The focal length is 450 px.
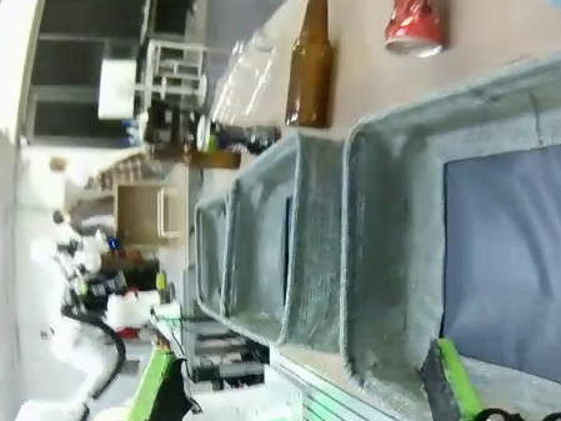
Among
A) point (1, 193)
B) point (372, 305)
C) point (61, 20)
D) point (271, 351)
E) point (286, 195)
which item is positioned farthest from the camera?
point (61, 20)

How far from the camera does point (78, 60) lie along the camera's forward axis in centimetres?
518.3

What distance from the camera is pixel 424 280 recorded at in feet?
1.262

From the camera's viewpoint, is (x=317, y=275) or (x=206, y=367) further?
(x=206, y=367)

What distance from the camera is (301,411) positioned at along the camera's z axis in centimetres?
95.3

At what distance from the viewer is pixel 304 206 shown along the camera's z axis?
43.0 centimetres

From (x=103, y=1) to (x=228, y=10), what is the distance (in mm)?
2089

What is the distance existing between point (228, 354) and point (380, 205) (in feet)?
7.531

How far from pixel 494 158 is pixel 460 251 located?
0.270 feet

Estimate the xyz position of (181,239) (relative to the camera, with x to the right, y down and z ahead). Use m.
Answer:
(-0.553, 0.158, 2.502)

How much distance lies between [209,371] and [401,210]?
214.2 centimetres

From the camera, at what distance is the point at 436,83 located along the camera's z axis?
39.1 centimetres

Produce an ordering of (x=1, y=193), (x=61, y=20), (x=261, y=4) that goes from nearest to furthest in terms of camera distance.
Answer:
(x=261, y=4) → (x=1, y=193) → (x=61, y=20)

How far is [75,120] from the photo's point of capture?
5201 millimetres

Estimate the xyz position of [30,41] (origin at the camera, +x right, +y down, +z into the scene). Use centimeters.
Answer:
(-310.0, -212.5, 480.3)

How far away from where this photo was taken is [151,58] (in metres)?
5.275

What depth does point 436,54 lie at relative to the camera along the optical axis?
0.391m

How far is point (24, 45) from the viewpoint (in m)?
4.671

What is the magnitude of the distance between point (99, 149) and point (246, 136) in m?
5.081

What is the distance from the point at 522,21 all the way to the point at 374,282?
0.827ft

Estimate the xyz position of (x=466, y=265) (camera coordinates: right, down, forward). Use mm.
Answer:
(150, 43, 343)

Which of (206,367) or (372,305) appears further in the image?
(206,367)

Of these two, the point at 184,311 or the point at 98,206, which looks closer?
the point at 184,311
